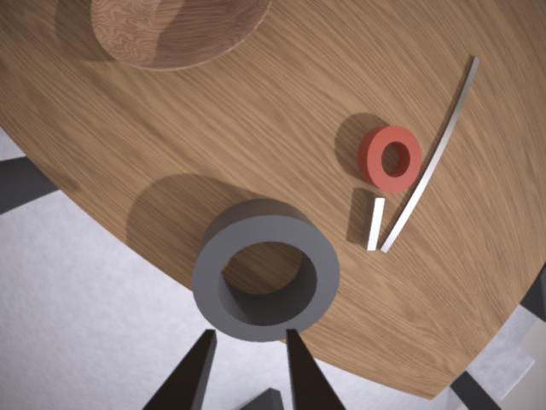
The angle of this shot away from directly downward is 17°.
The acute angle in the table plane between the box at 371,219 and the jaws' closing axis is 85°.
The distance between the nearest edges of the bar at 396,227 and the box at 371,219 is 13 millimeters.
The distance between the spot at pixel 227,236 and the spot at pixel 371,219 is 131 millimeters.
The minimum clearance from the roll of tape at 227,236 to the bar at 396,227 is 62 millimeters.
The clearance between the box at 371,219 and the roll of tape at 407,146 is 6 millimeters.
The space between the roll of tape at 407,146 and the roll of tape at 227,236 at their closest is 62 millimeters.
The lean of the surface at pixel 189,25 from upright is 90°.
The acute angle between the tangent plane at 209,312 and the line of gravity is 90°.
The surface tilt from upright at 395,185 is 90°.
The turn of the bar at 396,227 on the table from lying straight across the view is 60°.
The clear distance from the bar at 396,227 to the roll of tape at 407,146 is 19 millimeters.
